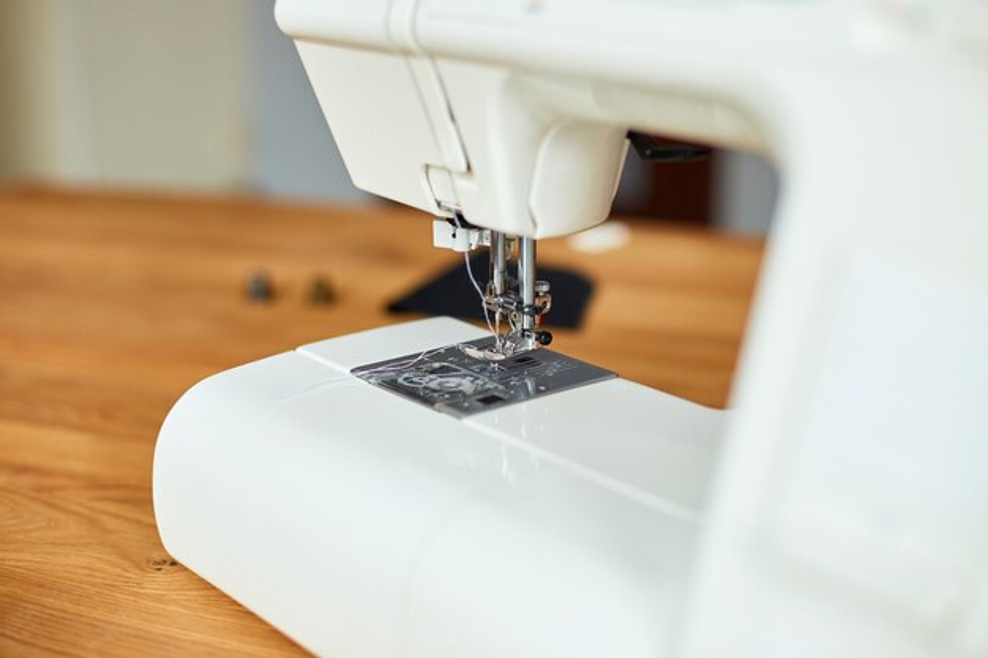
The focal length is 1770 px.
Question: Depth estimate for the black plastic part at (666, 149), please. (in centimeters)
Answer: 76.6 centimeters

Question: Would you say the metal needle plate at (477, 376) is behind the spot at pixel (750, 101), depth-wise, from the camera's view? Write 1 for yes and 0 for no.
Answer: 1

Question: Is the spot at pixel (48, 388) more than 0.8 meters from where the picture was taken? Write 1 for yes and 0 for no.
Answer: 1

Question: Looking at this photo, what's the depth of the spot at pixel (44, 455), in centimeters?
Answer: 89.0 centimeters

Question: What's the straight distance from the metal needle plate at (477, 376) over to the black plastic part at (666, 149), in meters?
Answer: 0.131 meters

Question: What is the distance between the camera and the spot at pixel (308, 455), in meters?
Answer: 0.729 meters

